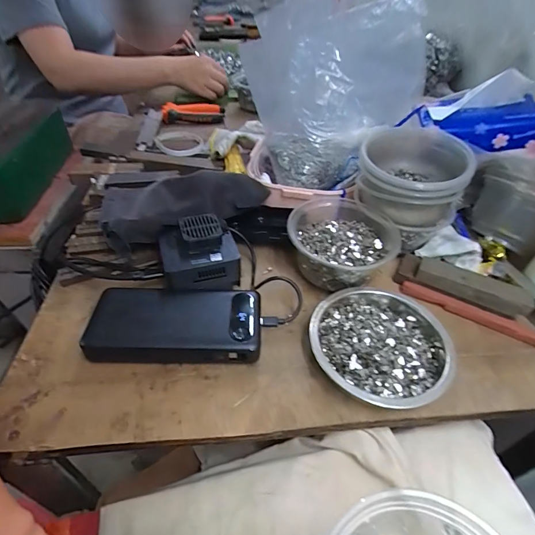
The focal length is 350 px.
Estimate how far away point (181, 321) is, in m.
0.32
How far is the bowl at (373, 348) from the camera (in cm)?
32.1
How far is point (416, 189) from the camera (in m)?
0.36
